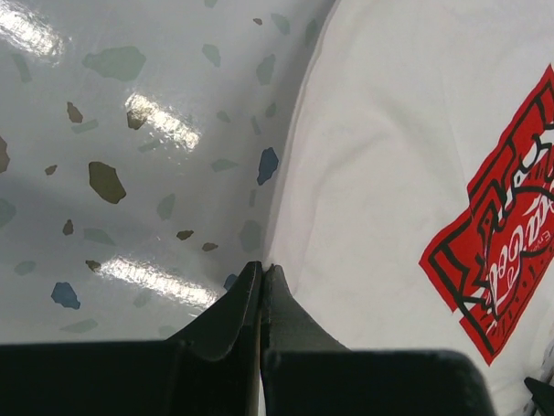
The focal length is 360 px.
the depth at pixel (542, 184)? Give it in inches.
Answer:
15.6
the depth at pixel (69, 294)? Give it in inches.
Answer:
6.5
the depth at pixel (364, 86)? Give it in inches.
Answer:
8.9
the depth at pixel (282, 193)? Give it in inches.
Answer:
8.4
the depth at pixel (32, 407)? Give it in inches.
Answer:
1.2
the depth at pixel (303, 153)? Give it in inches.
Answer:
8.5
